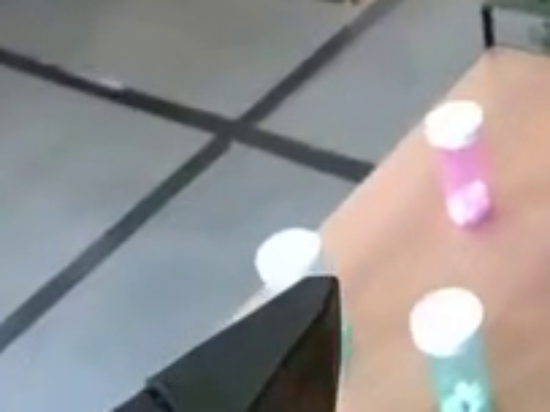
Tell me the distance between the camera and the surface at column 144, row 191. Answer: Roughly 2.27 meters.
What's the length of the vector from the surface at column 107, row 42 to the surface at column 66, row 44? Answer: Roughly 0.14 meters.
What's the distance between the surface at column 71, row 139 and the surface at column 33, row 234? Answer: Roughly 0.38 meters.
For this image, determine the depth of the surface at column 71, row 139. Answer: Roughly 2.53 meters.
